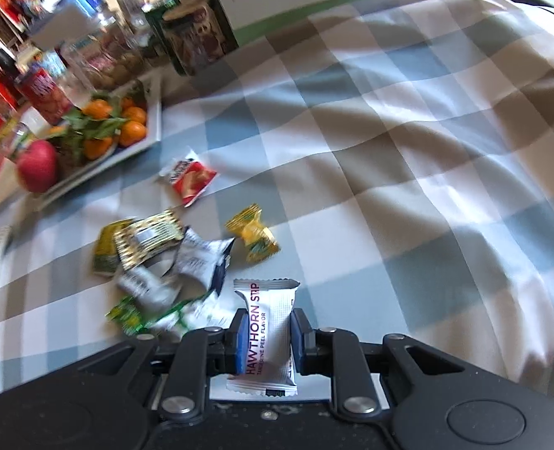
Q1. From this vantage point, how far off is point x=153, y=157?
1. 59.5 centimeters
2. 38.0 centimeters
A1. 2

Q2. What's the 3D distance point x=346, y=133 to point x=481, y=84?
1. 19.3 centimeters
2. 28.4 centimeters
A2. 1

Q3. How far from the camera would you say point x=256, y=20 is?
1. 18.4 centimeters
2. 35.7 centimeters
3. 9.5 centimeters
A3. 2

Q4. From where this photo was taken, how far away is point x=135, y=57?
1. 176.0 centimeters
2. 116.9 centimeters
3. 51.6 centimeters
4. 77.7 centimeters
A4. 3

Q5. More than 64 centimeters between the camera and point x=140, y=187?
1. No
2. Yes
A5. 1

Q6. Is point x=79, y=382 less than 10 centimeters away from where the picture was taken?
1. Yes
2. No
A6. 1

